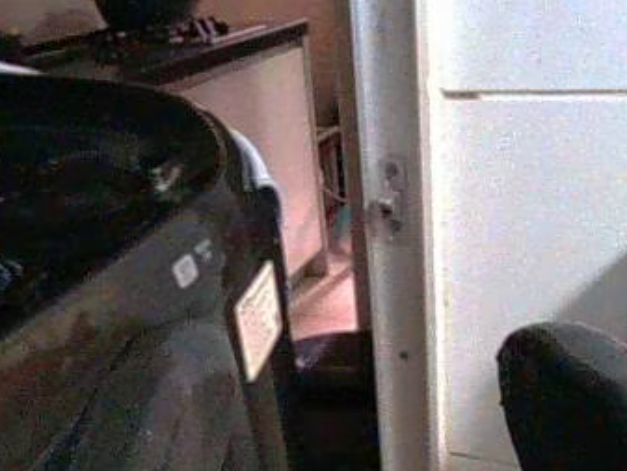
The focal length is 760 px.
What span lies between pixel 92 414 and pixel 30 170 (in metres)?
0.459

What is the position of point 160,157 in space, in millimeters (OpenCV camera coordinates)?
(-91, -46, 455)

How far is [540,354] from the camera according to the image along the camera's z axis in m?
0.094

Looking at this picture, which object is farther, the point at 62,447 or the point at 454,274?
the point at 454,274

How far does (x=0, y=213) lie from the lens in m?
0.496

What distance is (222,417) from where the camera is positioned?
9.2 cm

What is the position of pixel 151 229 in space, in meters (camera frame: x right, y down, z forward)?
(-0.080, -0.002, 0.372)

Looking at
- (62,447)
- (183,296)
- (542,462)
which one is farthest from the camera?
(183,296)

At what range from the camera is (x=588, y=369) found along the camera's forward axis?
0.082m

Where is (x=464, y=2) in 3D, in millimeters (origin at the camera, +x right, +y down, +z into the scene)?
(92, -141, 467)

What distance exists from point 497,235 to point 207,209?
0.213 meters

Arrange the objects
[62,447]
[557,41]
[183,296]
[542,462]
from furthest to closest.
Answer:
[557,41] → [183,296] → [542,462] → [62,447]

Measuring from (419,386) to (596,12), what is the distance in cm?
29.8

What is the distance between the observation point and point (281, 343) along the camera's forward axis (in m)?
0.509

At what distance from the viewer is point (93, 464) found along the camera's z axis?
0.219ft

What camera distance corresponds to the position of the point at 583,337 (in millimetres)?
91

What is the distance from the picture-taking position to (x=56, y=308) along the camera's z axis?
0.973 ft

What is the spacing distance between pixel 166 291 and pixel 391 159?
20.9 cm

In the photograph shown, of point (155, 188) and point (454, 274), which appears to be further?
point (454, 274)

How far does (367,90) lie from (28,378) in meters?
0.305

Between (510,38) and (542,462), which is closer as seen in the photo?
(542,462)

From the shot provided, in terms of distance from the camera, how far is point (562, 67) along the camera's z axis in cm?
46.1

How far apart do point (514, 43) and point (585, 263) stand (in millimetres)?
153
